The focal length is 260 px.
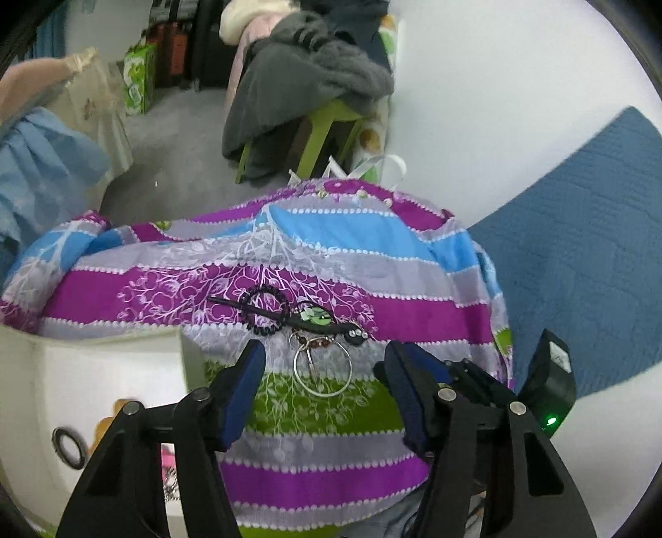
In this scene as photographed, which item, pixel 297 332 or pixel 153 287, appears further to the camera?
pixel 297 332

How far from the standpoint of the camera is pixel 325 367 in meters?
0.261

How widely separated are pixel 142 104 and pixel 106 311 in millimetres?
1226

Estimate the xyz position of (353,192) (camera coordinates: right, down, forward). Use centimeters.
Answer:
(4.1, -12.3, 35.2)

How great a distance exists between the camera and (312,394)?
24.3 centimetres

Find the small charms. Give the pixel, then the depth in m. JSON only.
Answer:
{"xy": [314, 341], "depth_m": 0.265}

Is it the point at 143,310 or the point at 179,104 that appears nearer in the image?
the point at 143,310

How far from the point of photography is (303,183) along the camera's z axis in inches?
16.58

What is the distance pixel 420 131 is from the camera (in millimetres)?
577

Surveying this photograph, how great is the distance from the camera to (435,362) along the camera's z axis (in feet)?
0.692

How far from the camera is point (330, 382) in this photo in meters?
0.255

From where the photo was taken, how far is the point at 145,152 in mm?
756

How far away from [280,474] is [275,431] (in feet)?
0.162

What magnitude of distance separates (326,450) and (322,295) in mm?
173

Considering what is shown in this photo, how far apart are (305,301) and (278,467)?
0.584 feet

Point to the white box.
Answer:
(103, 372)

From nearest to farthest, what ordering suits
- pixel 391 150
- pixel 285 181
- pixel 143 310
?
pixel 143 310 < pixel 391 150 < pixel 285 181

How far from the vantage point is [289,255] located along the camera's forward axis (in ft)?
0.895

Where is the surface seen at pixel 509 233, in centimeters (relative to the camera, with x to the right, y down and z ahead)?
(30.8, -7.4, 34.0)
